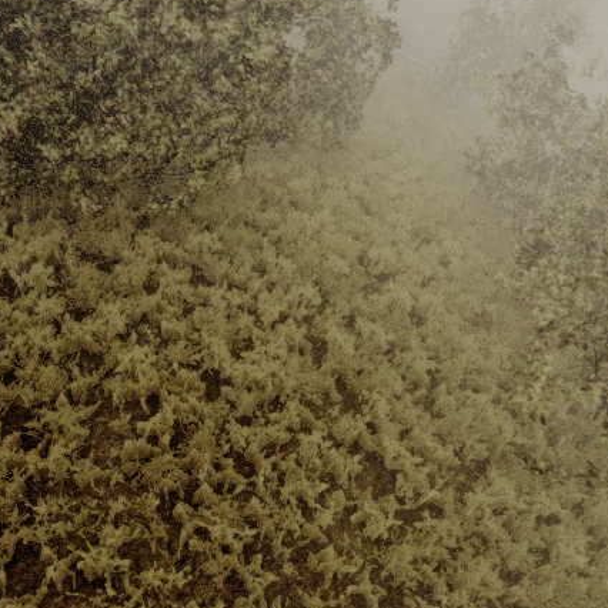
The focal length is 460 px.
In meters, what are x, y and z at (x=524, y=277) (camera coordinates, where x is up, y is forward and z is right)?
(0.49, 8.10, 4.05)

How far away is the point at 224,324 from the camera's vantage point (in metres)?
6.38

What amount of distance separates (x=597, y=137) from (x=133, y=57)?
670 cm

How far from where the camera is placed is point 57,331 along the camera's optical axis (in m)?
6.32

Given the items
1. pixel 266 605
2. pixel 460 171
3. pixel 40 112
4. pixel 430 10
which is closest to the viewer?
pixel 266 605

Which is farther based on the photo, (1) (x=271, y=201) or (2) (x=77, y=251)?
(1) (x=271, y=201)

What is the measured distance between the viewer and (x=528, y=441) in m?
6.71

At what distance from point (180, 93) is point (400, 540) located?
6.79 m

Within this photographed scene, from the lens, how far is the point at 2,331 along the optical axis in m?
6.01

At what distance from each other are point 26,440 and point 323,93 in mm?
8577

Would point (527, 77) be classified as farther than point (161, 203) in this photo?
Yes

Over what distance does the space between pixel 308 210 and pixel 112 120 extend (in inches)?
165

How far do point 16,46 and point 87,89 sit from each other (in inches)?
33.7

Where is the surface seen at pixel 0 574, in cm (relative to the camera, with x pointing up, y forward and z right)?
(-237, 423, -265)

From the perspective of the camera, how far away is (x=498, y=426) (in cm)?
673

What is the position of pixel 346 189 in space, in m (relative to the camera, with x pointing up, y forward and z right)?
(2.78, 10.91, 1.04)

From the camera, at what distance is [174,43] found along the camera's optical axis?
6.55 m

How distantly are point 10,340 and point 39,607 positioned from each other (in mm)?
2790

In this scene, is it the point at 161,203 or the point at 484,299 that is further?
the point at 484,299

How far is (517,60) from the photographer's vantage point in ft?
50.6

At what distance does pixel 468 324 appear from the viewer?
8.25 metres

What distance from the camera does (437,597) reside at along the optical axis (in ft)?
16.3

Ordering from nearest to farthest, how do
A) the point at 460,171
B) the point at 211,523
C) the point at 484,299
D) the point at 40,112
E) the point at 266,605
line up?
the point at 266,605, the point at 211,523, the point at 40,112, the point at 484,299, the point at 460,171
